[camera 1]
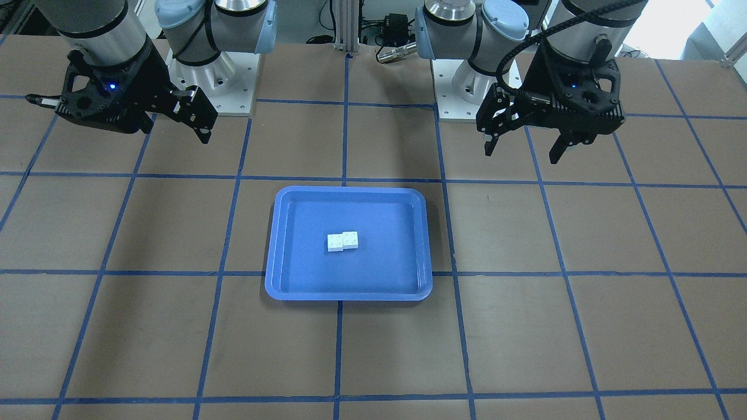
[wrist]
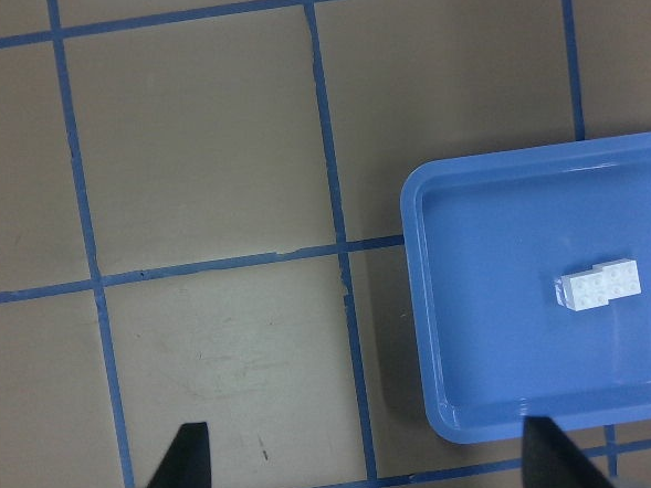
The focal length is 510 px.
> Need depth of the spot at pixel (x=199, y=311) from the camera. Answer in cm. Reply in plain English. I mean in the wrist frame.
From where the picture was taken, the spot at pixel (x=199, y=311) is about 50.0 cm away.
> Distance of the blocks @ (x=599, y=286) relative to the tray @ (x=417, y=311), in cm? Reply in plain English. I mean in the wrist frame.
The direct distance between the tray @ (x=417, y=311) and the blocks @ (x=599, y=286) works out to 17.2 cm.
